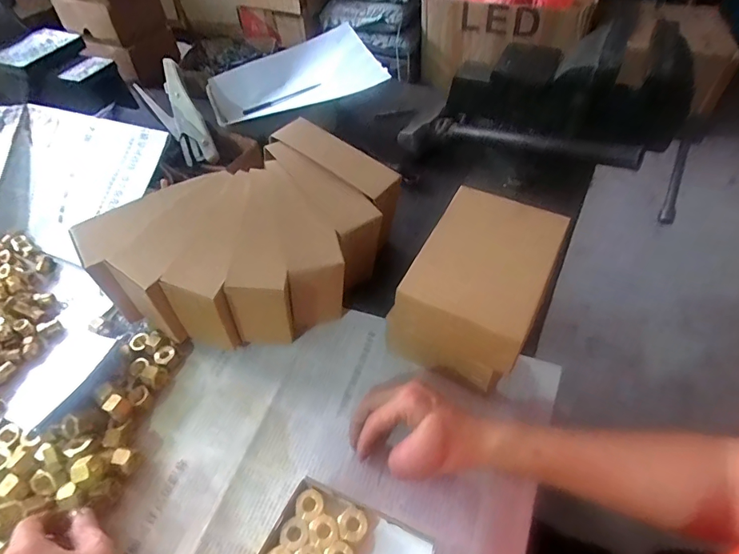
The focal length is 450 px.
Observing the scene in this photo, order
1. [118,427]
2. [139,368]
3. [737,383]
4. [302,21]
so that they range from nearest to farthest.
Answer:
1. [118,427]
2. [139,368]
3. [737,383]
4. [302,21]

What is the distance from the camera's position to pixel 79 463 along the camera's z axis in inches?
15.59

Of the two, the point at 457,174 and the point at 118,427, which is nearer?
the point at 118,427

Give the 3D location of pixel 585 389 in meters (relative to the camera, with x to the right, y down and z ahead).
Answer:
(0.559, 0.290, 1.163)

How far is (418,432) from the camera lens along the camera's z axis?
0.381 meters

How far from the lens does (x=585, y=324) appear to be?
46.15 inches

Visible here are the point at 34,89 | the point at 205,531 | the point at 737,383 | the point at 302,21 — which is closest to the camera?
the point at 205,531

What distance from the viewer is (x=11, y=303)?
52.5cm

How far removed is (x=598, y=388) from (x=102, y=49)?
4.363ft

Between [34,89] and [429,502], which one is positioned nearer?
[429,502]

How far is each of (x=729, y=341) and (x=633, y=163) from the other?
90.0cm

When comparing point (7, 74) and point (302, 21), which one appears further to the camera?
point (302, 21)

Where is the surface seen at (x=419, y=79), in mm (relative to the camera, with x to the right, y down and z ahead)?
(194, -767, 1750)

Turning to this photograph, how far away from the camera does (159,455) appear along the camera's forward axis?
0.435 meters

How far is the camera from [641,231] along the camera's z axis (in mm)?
1575

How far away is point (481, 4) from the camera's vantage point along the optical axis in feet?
4.863

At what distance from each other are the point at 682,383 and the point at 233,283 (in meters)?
1.201

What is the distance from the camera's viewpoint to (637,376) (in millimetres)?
1158

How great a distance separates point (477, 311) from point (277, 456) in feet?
0.771

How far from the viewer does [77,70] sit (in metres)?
0.663

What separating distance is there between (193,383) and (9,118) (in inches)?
19.09

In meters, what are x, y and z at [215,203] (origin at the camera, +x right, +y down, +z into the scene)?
(-0.157, -0.074, 0.458)

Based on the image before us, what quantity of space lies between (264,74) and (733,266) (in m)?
1.823
